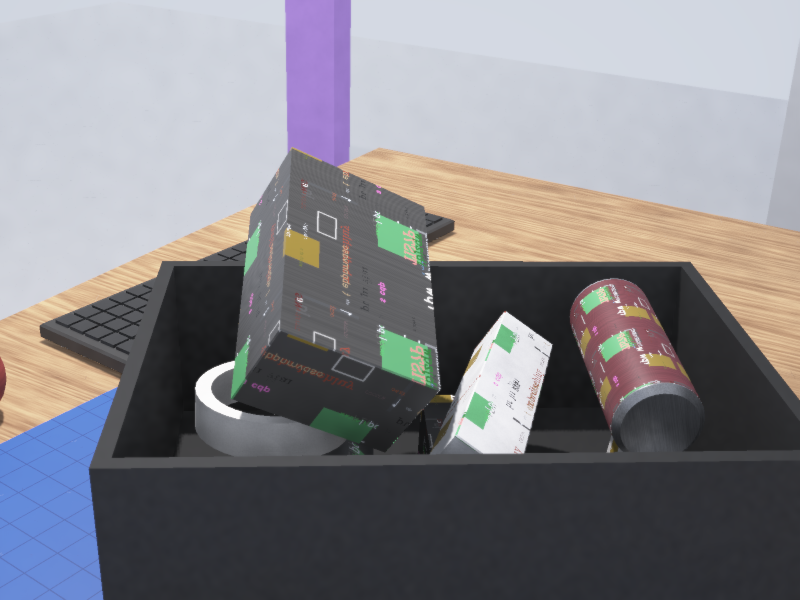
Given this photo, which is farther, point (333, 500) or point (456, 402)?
point (456, 402)

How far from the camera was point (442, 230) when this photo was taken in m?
1.14

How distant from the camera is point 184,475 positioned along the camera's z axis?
526 millimetres

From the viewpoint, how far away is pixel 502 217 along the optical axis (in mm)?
1207

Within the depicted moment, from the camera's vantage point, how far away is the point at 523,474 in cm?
53.8

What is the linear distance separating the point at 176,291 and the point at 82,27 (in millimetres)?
5360

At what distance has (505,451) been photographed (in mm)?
590

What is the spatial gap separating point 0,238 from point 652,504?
273.8cm

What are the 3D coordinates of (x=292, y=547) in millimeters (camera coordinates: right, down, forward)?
(-55, 126, 548)

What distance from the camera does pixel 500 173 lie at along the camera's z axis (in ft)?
4.43

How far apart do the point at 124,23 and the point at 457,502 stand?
18.774ft

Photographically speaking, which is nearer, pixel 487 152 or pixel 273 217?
pixel 273 217

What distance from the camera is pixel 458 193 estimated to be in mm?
1277

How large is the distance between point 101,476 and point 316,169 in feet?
0.78

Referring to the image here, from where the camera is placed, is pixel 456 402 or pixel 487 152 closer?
pixel 456 402

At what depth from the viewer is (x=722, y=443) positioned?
2.275ft

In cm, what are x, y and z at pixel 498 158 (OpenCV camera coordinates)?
(34.7, -49.9, 378.1)
